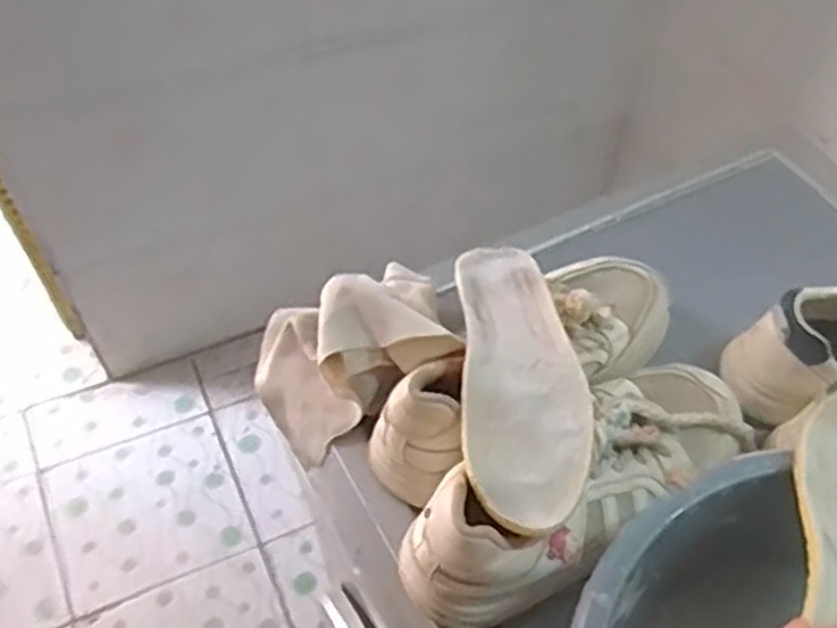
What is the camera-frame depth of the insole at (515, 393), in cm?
56.7
